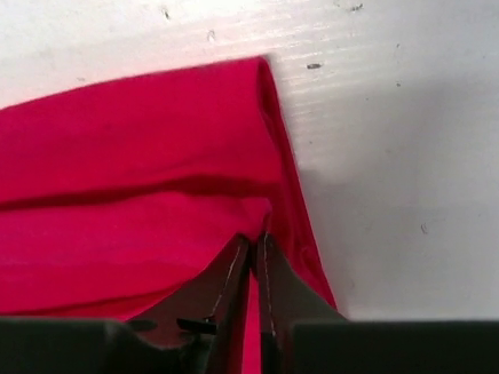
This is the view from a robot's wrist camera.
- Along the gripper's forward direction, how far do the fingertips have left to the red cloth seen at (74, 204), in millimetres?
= 34
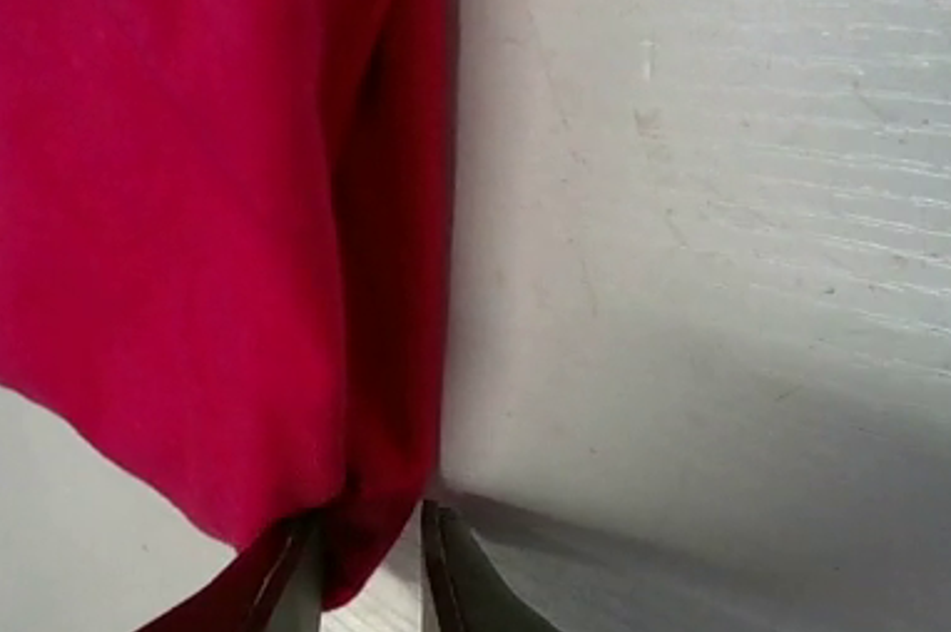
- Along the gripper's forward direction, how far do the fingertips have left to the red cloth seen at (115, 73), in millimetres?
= 46
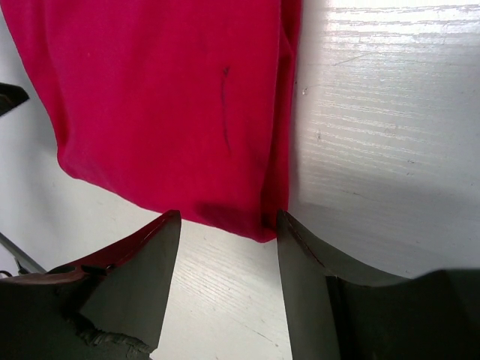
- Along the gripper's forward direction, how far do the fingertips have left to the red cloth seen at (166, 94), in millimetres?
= 50
